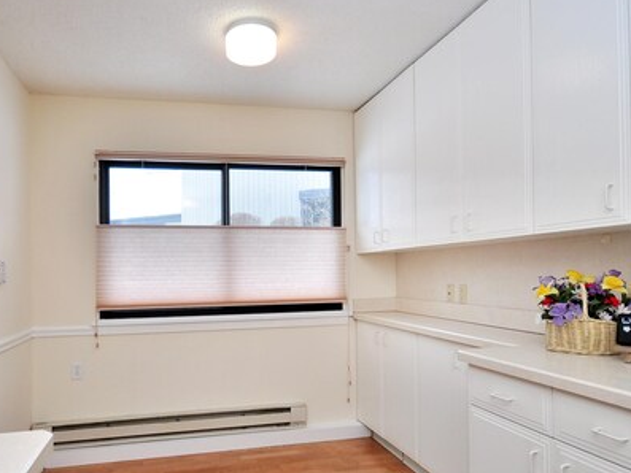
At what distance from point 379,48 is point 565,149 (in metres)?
1.23

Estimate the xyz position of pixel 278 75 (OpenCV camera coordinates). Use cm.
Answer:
(-26, -103, 280)

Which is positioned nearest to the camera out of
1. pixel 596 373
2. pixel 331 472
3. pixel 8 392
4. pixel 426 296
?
pixel 596 373

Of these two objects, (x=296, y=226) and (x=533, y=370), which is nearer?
(x=533, y=370)

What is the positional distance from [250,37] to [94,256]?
1789 mm

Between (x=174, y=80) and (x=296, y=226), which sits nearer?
(x=174, y=80)

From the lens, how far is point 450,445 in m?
2.26

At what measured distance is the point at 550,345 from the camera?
5.85 ft

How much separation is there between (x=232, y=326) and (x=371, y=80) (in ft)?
6.41

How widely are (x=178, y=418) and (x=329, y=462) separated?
1079mm

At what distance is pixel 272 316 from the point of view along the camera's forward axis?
10.4ft

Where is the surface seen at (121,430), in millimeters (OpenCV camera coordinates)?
(-1321, 1322, 2647)

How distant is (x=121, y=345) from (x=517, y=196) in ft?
8.35

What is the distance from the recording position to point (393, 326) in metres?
2.79

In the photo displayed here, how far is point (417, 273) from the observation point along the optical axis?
129 inches

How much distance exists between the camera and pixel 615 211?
160cm

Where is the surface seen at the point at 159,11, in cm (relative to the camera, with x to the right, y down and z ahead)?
(-76, -108, 204)

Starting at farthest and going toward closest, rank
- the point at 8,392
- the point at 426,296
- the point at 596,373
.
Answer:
the point at 426,296
the point at 8,392
the point at 596,373

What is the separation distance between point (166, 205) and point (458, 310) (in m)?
2.10

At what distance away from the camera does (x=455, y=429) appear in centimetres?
223

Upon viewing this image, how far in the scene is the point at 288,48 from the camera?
2482mm

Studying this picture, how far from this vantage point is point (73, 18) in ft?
6.65

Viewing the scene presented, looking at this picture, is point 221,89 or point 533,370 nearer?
point 533,370
